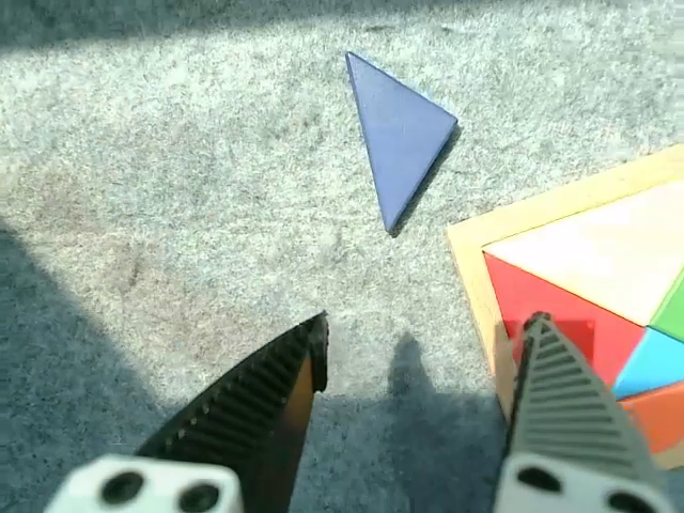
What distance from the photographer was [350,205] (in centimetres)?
19.3

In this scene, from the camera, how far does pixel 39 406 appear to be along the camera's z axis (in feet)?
0.711

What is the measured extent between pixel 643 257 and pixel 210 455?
17.1 centimetres

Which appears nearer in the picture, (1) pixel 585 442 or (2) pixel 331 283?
(1) pixel 585 442

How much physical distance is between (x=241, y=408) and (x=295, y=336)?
0.028m

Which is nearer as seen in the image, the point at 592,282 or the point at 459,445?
the point at 592,282

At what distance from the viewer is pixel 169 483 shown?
0.071 metres

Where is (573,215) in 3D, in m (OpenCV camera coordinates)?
(0.086, -0.015, 0.180)

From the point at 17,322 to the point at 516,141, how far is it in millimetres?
221

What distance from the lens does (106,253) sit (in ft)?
0.660

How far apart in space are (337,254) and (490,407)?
92 mm

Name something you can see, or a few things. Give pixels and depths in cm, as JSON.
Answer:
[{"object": "square wooden tray", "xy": [470, 262], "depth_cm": 18.6}, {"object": "loose blue triangle", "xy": [401, 133], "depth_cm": 17.8}, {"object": "grey carpet", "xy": [161, 214], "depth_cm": 19.8}]

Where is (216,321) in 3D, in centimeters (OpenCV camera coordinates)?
(-5.3, 2.7, 20.3)

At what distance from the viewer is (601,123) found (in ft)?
0.599

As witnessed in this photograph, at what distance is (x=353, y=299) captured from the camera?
20.0 centimetres

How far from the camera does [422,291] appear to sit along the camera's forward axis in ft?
0.649

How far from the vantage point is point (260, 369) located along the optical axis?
0.106 m

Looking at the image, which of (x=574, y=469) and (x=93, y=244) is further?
(x=93, y=244)
